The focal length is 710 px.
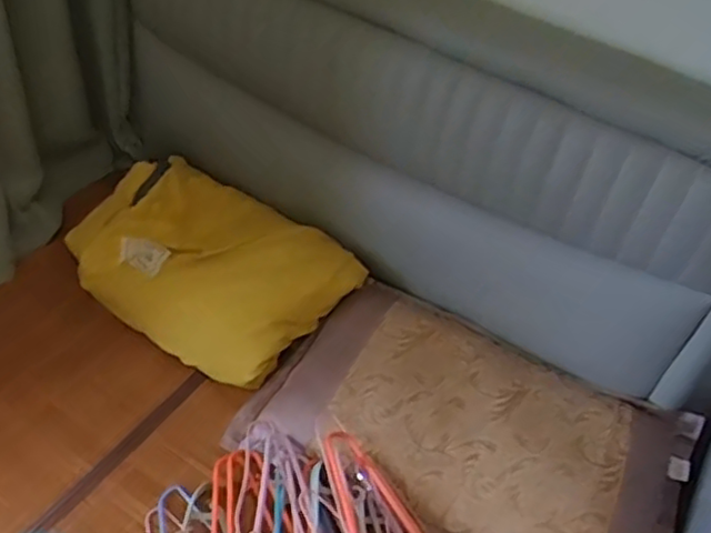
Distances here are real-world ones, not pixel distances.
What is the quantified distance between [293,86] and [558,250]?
0.57 meters

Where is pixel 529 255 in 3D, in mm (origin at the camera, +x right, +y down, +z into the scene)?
(321, -20, 1311)

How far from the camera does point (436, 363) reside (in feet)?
4.23

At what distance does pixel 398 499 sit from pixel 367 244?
0.53 metres

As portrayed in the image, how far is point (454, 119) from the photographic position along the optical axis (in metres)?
1.18

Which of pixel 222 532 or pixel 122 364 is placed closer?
pixel 222 532

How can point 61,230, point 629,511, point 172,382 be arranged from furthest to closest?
point 61,230
point 172,382
point 629,511

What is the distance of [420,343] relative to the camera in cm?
130.7

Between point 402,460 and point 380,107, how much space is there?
1.973 feet

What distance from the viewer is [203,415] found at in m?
1.25

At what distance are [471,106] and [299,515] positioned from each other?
2.285ft

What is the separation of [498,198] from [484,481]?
0.49 m

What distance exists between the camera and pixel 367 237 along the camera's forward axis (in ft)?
4.72

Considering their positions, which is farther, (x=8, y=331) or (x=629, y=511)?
(x=8, y=331)

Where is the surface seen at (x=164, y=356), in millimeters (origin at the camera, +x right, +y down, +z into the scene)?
(-351, 167, 1307)

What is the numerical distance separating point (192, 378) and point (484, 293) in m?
0.59

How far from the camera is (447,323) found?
137.5 centimetres

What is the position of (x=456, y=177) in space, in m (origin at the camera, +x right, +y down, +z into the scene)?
(0.179, -0.160, 1.266)

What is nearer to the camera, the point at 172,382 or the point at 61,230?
the point at 172,382

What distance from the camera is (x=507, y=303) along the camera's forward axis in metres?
1.42

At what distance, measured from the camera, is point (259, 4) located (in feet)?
4.18

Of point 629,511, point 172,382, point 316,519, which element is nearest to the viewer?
point 316,519

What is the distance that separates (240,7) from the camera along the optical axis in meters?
1.30
